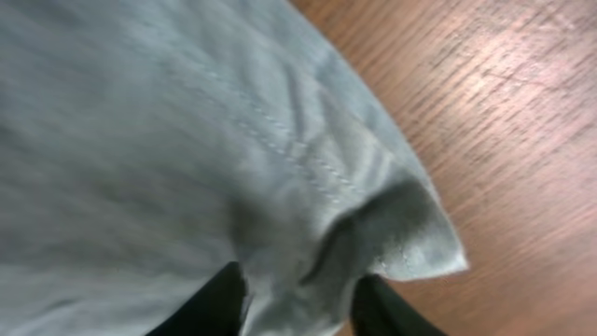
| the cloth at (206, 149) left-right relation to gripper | left |
